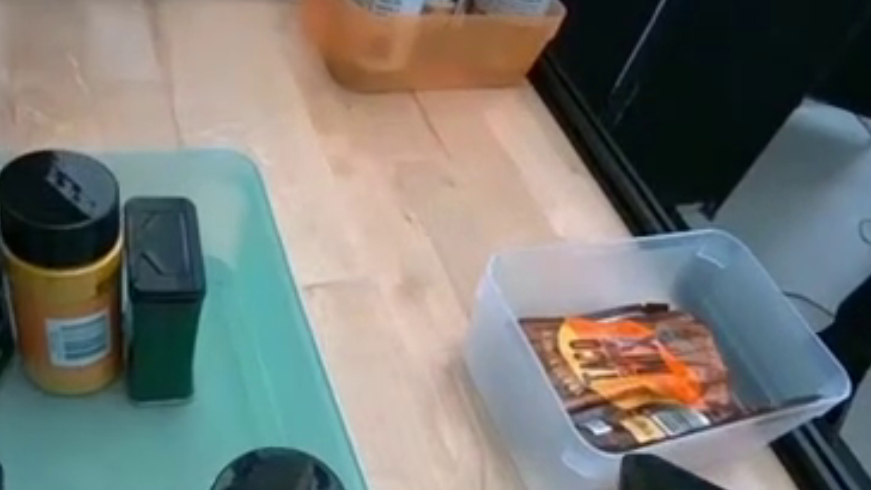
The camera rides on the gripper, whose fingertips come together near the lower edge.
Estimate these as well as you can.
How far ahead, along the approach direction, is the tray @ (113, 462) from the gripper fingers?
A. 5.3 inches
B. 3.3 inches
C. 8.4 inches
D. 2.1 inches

C

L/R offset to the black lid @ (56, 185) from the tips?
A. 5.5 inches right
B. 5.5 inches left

B

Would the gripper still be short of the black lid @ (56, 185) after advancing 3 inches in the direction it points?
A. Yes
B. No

A

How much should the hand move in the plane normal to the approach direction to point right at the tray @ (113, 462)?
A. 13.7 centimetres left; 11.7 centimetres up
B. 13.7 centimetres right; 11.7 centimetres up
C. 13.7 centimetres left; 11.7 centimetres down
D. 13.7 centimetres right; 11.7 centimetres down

C

